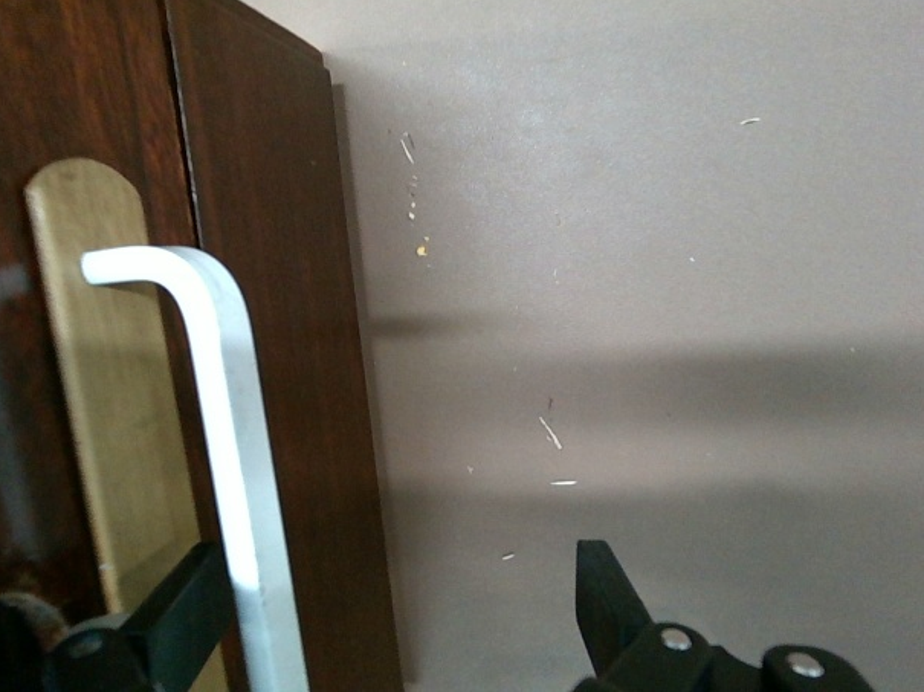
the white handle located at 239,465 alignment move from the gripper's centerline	3.3 cm to the left, 3.7 cm up.
